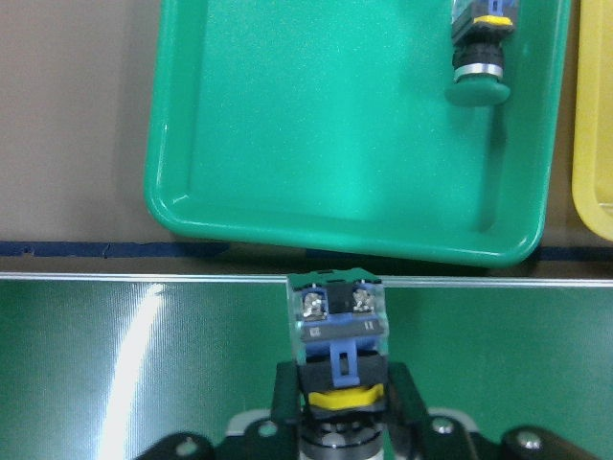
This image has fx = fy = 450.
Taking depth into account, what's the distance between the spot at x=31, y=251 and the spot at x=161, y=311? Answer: About 12.7 centimetres.
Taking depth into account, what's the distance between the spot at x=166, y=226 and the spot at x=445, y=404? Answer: About 19.0 centimetres.
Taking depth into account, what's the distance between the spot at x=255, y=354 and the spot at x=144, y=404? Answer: About 6.3 centimetres.
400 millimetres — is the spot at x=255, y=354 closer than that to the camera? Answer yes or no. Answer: Yes.
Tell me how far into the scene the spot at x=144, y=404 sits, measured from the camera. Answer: About 23.2 centimetres.
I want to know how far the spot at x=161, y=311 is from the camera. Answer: About 23.1 centimetres.
